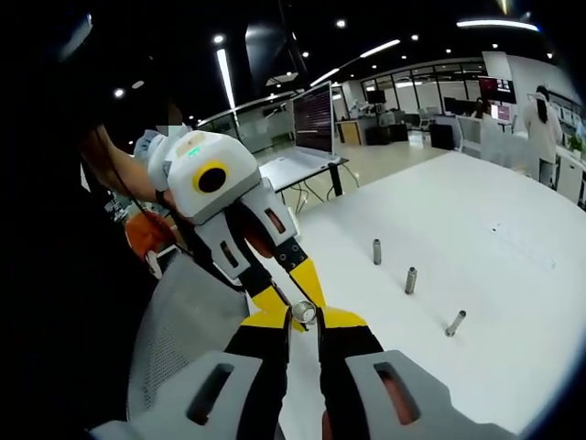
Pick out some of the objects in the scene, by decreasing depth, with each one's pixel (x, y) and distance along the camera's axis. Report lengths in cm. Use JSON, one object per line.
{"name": "computer monitor", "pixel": [375, 96], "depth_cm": 408.5}
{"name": "gray mesh chair", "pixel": [425, 120], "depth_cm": 383.6}
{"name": "orange chair", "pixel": [145, 235], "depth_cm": 113.2}
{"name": "laptop", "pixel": [312, 151], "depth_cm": 66.2}
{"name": "computer monitor", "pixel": [312, 109], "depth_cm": 57.6}
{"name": "gray mesh chair", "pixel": [189, 314], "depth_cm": 25.2}

